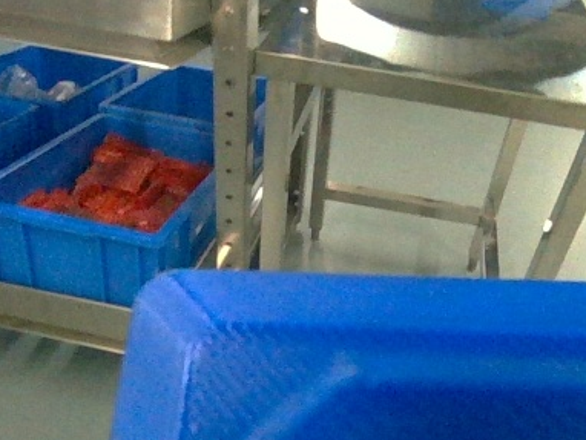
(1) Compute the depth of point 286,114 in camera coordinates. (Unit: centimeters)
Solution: Estimated at 95.7 cm.
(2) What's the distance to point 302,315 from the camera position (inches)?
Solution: 2.9 in, roughly.
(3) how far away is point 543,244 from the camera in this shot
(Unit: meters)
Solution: It's roughly 0.992 m from the lens.
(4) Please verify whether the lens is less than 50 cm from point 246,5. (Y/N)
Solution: N
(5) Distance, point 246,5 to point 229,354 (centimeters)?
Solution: I'd say 81.8 cm.
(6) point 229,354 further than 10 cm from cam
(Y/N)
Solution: N
